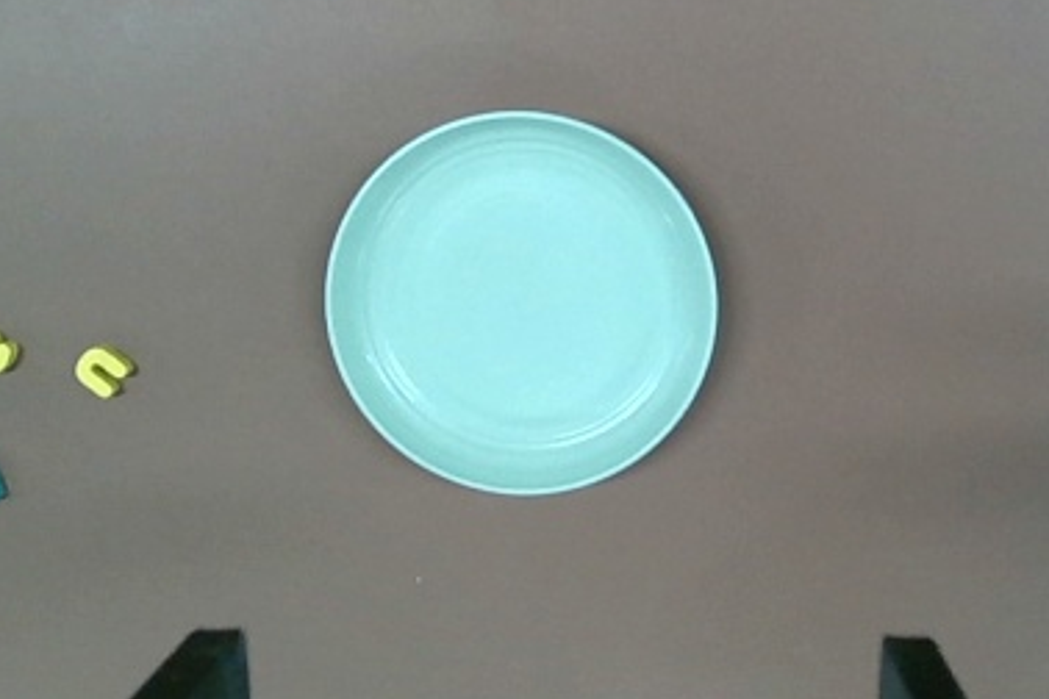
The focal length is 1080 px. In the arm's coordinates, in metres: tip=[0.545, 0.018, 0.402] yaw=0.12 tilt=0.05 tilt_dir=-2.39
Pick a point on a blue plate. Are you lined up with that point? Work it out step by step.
Blue plate: pixel (517, 287)
Where the gripper would land: (647, 274)
Error right in the picture ≈ -0.068 m
Error up in the picture ≈ -0.006 m
Picture right, in the arm's axes = (cos(yaw), sin(yaw)) = (cos(0.12), sin(0.12)) = (0.993, 0.120)
Picture up, in the arm's axes = (-sin(yaw), cos(yaw)) = (-0.120, 0.993)
Move = error right × picture right + error up × picture up = -0.068 × (0.993, 0.120) + (-0.006) × (-0.120, 0.993) = (-0.067, -0.014) m
Goal = tip + move = (0.545, 0.018) + (-0.067, -0.014) = (0.478, 0.004) m
Distance to move = √((-0.067)² + (-0.014)²) = 0.068 m
Lined up (within 0.02 m)? 0.068 ≥ 0.02, so no
